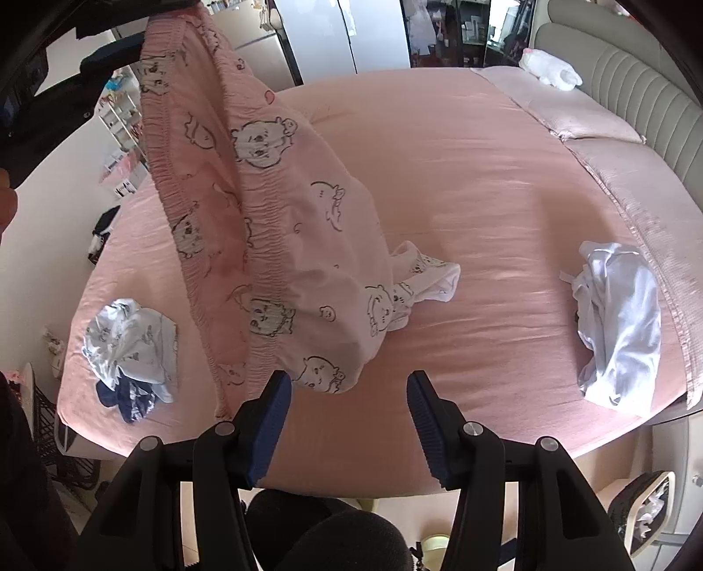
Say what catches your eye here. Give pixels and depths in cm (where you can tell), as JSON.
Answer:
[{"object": "pink trousers", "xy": [281, 210]}, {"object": "pink sheet", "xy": [483, 176], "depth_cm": 42.3}, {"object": "white garment", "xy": [620, 324]}]

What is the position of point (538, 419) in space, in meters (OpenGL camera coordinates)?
(0.223, -0.132, -0.250)

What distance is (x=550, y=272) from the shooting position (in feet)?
1.04

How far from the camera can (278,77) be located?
4.460 feet

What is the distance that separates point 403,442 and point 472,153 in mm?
538

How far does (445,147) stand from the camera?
0.48 m

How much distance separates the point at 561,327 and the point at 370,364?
26.4cm

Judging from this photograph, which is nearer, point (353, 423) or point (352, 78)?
point (353, 423)

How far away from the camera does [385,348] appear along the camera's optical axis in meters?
0.33

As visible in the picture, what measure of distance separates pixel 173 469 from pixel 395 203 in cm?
45.0

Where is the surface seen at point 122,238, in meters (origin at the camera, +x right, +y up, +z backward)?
(-0.717, 0.219, -0.626)

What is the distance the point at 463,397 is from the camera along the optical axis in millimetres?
284

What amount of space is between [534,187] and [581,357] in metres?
0.32

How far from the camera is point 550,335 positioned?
0.939 feet

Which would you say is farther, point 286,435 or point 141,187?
point 141,187

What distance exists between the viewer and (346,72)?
887mm

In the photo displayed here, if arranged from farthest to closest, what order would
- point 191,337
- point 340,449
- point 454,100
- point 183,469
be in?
point 454,100, point 191,337, point 340,449, point 183,469

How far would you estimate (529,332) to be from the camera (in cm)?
29.5
